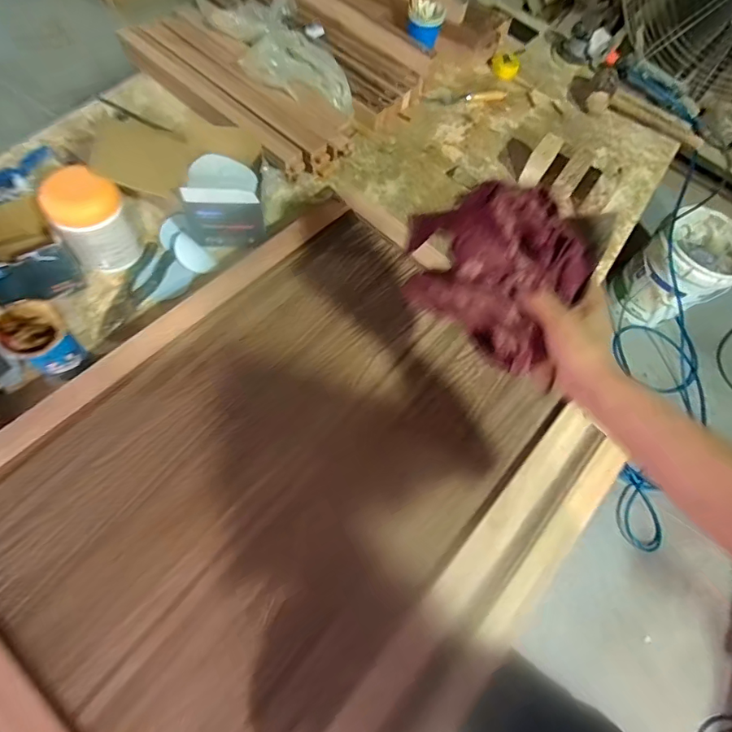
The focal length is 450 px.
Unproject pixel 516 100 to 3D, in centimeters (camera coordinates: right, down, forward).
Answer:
(37.2, -65.9, 112.4)

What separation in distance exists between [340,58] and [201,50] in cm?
30.6

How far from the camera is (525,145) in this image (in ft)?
3.551

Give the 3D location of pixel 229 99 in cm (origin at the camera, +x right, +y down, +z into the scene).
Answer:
(-28.2, -55.2, 93.9)

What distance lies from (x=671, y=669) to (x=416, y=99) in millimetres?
1729

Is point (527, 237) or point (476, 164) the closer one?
point (527, 237)

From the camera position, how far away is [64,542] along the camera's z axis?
0.574 m

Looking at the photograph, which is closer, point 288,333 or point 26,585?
point 26,585

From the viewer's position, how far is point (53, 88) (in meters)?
2.158

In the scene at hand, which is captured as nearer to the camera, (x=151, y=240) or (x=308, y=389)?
(x=308, y=389)

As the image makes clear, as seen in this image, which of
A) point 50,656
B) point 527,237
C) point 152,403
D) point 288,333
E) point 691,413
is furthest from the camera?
point 691,413

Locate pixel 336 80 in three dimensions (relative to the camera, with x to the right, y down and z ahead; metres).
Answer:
(-0.066, -0.631, 1.000)

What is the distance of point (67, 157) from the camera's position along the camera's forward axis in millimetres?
895

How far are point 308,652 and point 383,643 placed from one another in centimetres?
9.8

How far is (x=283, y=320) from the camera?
75.1 centimetres

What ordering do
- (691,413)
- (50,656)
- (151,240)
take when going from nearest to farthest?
1. (50,656)
2. (151,240)
3. (691,413)

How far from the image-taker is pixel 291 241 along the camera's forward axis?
832 millimetres

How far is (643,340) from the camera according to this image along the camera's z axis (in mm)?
1706

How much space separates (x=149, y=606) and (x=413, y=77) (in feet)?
3.863

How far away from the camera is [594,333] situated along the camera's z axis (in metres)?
0.458

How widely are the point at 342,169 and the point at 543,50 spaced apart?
74.0cm

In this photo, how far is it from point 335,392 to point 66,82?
96.98 inches

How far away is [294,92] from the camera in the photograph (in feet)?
3.117
